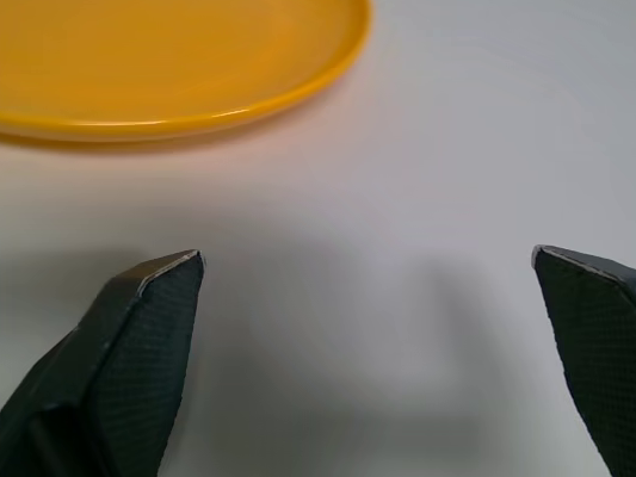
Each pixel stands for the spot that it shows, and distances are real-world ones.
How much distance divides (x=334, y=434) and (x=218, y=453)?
0.025 m

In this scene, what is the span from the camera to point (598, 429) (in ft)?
0.254

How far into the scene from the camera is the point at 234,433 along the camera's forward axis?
0.304ft

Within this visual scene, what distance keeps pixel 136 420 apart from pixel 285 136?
10.9cm

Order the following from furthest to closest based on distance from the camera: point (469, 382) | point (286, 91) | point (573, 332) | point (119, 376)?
point (286, 91), point (469, 382), point (573, 332), point (119, 376)

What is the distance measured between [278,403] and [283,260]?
38mm

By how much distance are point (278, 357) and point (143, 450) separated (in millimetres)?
42

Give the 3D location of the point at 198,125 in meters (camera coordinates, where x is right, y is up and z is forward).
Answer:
(-0.035, 0.033, 0.137)

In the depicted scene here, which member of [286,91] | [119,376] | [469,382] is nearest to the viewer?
[119,376]

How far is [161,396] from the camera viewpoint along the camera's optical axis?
0.075 metres

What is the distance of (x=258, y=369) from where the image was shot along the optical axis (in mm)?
104

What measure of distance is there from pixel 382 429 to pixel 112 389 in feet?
0.201

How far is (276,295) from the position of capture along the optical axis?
11.7 cm

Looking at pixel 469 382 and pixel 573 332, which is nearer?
pixel 573 332

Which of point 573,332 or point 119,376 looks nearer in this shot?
point 119,376

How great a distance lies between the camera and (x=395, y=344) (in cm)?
11.6

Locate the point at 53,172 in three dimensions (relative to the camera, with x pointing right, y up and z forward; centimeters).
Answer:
(-7.1, 1.8, 12.5)

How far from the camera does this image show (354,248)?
5.24 inches

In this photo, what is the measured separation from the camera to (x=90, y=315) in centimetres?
6.8

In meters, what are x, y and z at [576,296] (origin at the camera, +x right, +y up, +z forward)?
(0.047, -0.011, 0.085)

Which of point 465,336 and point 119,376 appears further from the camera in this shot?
point 465,336

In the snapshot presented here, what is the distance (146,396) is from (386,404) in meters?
0.056

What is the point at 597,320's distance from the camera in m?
0.079
